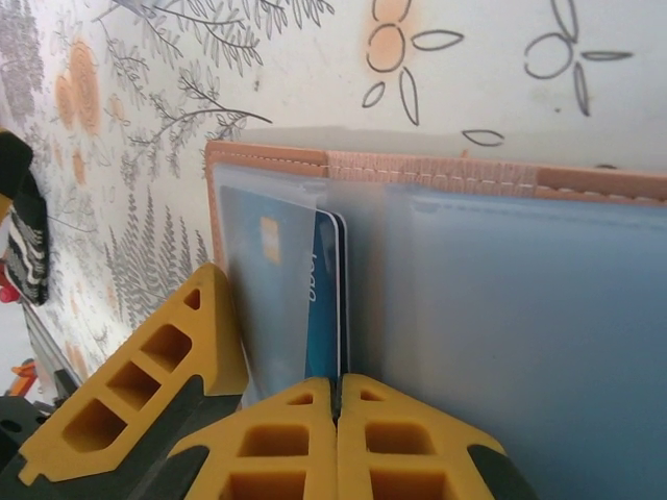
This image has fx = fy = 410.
### What distance separates point 602,467 from the camera?
roughly 0.061 m

### What distance separates point 51,303 from the camera?
roughly 0.411 m

### What distance separates point 411,42 from the camera?
roughly 0.078 m

### What distance separates point 162,23 from the camera?
roughly 0.142 m

### What distance separates point 542,165 from the camera?
roughly 0.064 m

### What distance separates point 131,354 from the camera?
roughly 0.102 m

